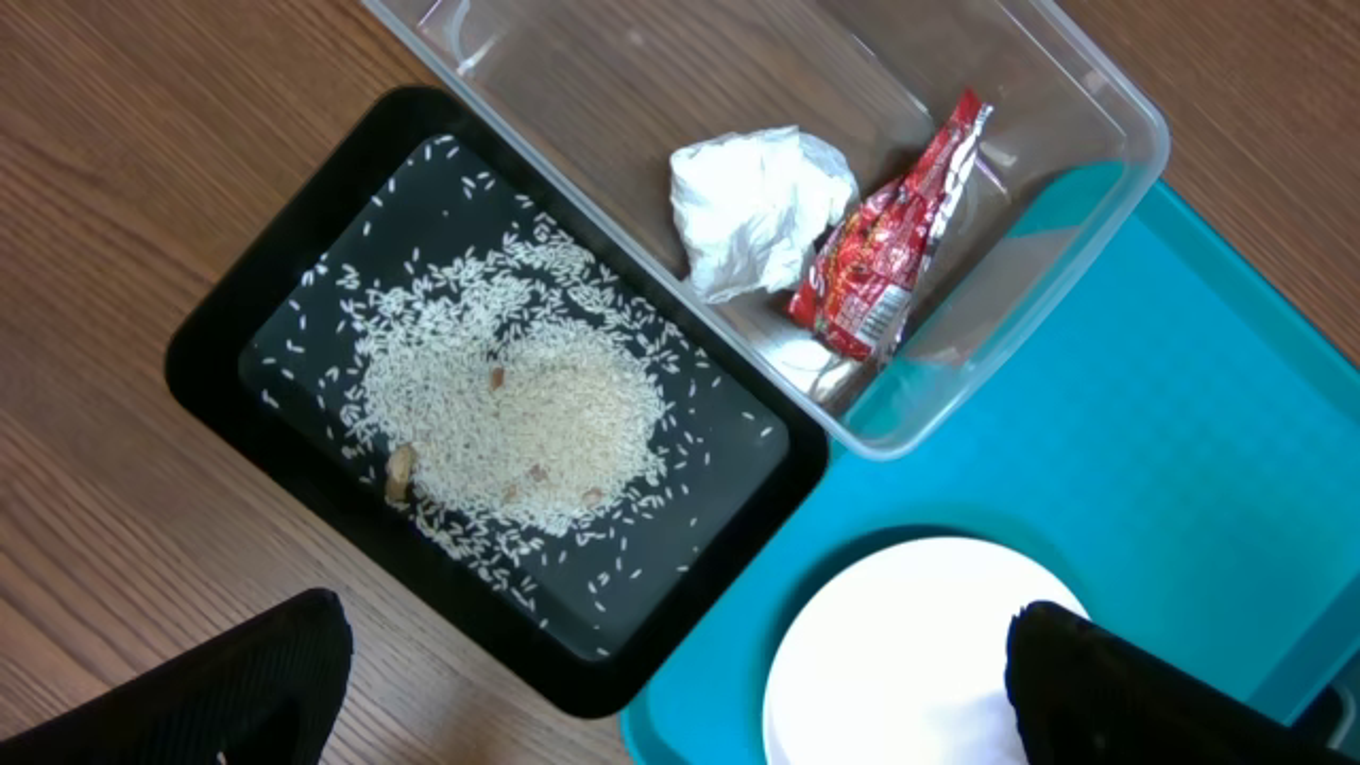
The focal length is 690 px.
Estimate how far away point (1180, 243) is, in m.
0.372
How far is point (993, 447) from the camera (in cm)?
37.5
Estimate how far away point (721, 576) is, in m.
0.352
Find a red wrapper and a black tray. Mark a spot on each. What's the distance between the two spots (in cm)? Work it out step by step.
Red wrapper: at (853, 298), depth ~ 33.8 cm
Black tray: at (587, 659), depth ~ 36.5 cm
Gap across the image ~ 23.1 cm
Depth gap = 36.5 - 33.8 = 2.7 cm
Distance = sqrt(gap across the image**2 + depth gap**2) = sqrt(23.1**2 + 2.7**2) = 23.3 cm
